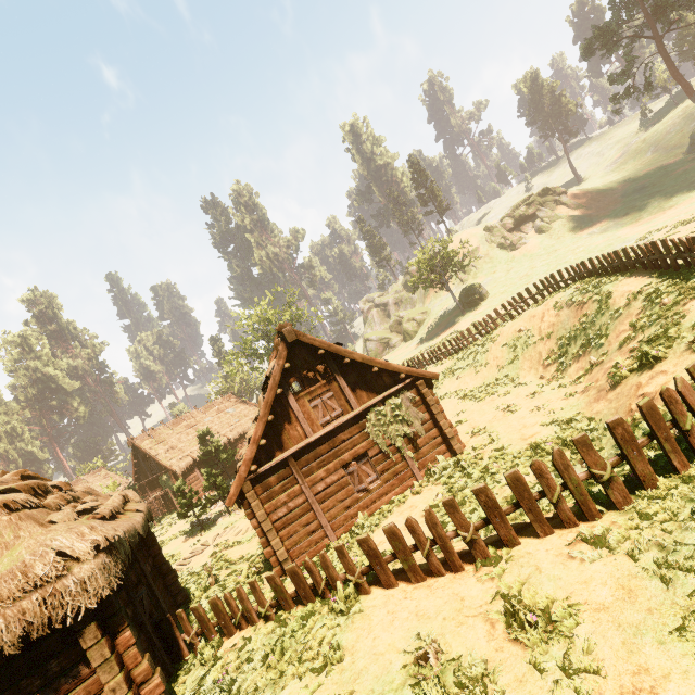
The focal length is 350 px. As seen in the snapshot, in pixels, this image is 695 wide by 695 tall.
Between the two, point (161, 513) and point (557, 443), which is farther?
point (161, 513)

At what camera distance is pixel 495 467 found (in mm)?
11562

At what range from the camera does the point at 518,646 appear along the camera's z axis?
4465 millimetres

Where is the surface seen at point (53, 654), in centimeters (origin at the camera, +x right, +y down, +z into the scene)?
(-545, 570, 645)

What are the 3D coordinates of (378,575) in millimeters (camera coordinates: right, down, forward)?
(612, 4501, 6875)

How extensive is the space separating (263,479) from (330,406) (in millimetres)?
3619

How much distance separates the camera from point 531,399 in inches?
621

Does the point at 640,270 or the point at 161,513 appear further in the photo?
the point at 161,513

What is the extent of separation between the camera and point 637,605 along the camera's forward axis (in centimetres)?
418

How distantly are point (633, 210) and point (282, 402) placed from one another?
4664 cm

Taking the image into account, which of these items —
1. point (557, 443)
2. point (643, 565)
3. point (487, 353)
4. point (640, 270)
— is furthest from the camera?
point (487, 353)

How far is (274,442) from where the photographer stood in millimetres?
13094

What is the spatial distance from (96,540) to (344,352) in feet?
29.9

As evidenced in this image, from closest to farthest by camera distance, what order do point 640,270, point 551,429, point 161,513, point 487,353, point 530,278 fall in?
point 551,429 < point 640,270 < point 487,353 < point 161,513 < point 530,278

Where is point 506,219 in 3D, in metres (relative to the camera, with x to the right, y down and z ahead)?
(24.69, -19.81, 53.94)

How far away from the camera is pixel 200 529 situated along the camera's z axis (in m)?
23.5

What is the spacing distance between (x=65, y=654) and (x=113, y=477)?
50.6m

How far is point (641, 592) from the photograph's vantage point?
14.1 feet

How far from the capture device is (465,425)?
1702 cm

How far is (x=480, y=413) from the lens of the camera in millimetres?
17484

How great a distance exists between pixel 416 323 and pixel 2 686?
54.0 meters

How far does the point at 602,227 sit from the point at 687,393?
43.7 metres

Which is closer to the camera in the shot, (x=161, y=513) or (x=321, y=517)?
(x=321, y=517)
